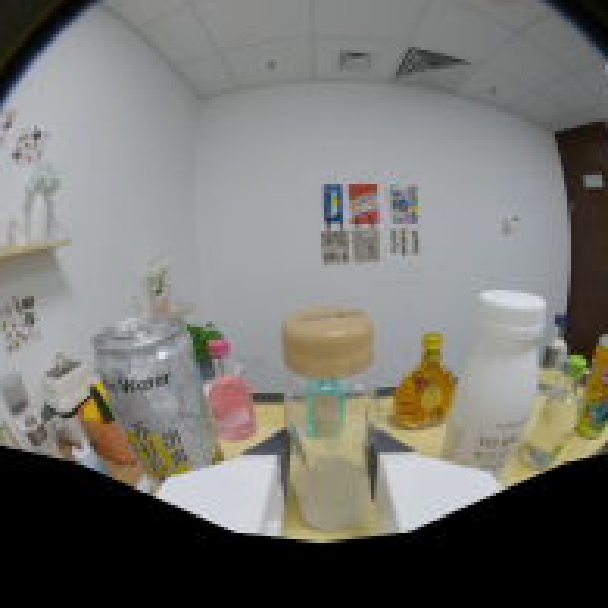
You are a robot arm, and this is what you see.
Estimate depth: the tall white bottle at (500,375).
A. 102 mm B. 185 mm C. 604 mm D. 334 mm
A.
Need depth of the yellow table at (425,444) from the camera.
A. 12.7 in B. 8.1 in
B.
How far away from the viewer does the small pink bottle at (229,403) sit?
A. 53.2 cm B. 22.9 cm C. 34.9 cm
B.
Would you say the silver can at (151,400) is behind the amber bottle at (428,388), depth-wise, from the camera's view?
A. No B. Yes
A.
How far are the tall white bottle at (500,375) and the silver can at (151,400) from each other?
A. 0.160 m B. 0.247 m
A.
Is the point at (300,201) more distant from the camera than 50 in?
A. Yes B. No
A.
